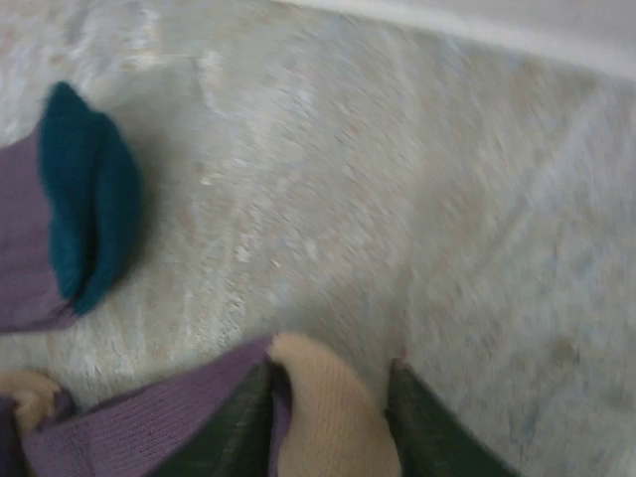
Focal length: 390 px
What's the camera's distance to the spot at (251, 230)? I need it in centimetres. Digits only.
12

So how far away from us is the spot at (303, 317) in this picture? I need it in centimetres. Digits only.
11

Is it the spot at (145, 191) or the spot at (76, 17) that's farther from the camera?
spot at (76, 17)

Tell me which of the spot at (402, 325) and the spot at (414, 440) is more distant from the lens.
spot at (402, 325)

